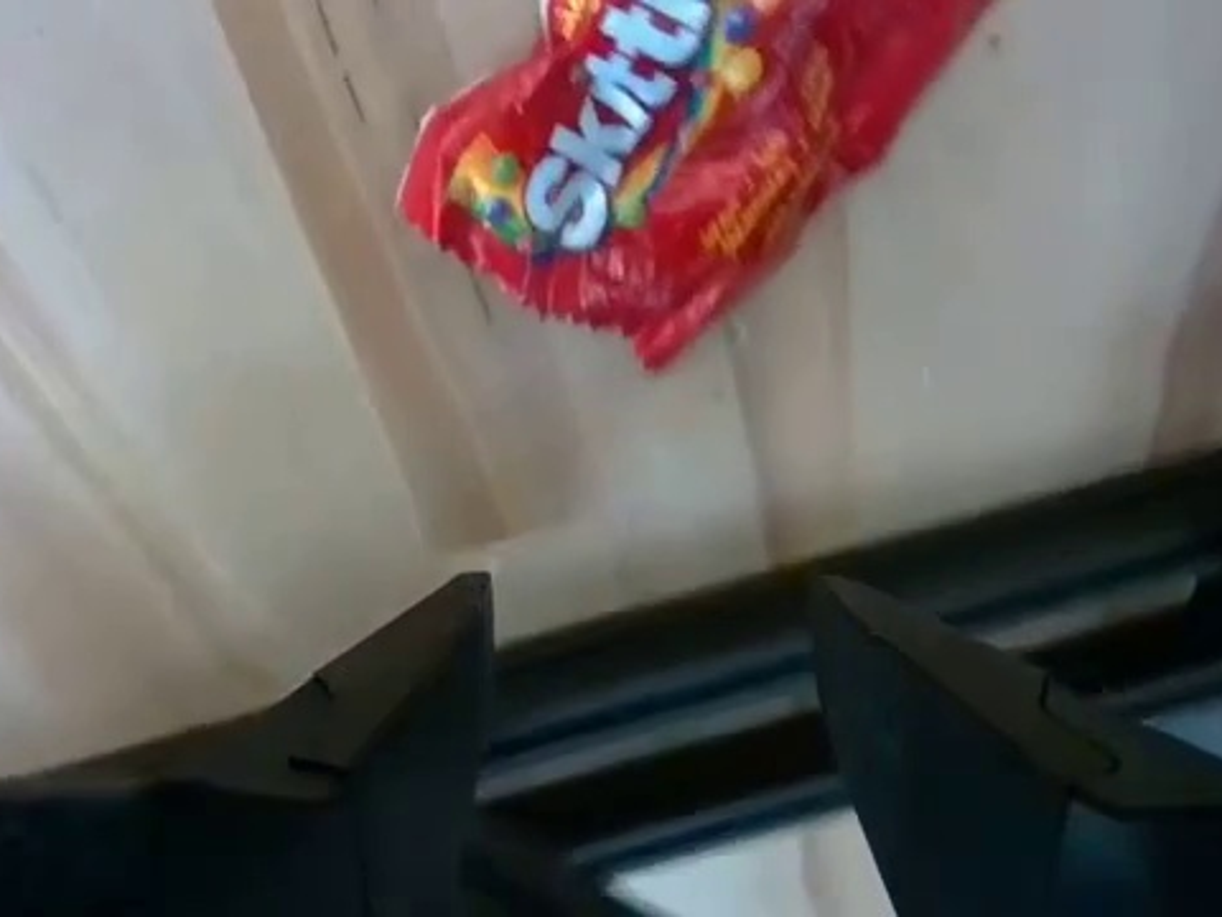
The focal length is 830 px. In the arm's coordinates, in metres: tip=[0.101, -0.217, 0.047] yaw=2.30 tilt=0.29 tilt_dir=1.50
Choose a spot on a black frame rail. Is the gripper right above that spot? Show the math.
Black frame rail: at (981, 587)
Where the gripper would land: (569, 405)
Gap right in the image: about 0.095 m
Gap up in the image: about -0.051 m
Image right, in the arm's axes = (cos(yaw), sin(yaw)) = (cos(2.30), sin(2.30)) = (-0.666, 0.746)
Image up, in the arm's axes = (-sin(yaw), cos(yaw)) = (-0.746, -0.666)
Move = gap right * image right + gap up * image up = 0.095 * (-0.666, 0.746) + (-0.051) * (-0.746, -0.666) = (-0.025, 0.105) m
Goal = tip + move = (0.101, -0.217) + (-0.025, 0.105) = (0.076, -0.112) m
Length of the move = sqrt((-0.025)^2 + 0.105^2) = 0.108 m
Lined up (within 0.02 m)? 0.108 >= 0.02, so no
